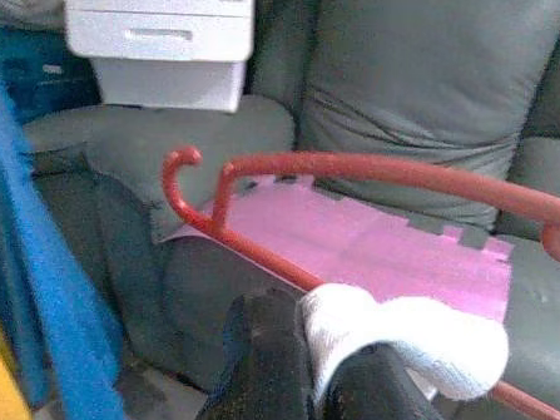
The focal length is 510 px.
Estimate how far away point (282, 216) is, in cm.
93.6
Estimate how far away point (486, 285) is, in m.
0.848
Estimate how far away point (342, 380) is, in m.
0.069
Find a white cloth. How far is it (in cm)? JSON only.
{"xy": [456, 350], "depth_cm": 7.9}
